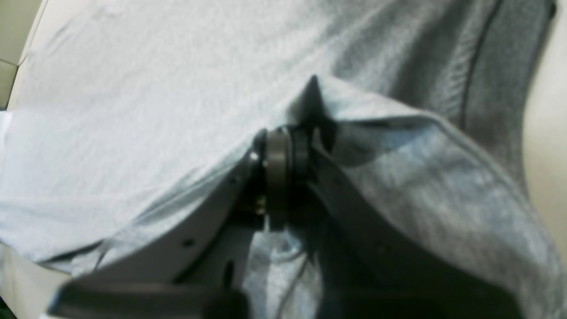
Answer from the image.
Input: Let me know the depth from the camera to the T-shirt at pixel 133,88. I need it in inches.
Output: 9.4 inches
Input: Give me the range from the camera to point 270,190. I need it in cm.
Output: 9.3 centimeters
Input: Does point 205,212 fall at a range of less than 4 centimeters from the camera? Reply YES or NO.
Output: NO
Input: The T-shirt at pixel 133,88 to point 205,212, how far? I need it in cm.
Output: 22.5 centimeters
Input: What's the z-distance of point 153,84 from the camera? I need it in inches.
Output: 8.7 inches
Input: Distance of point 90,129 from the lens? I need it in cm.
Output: 26.9 centimeters
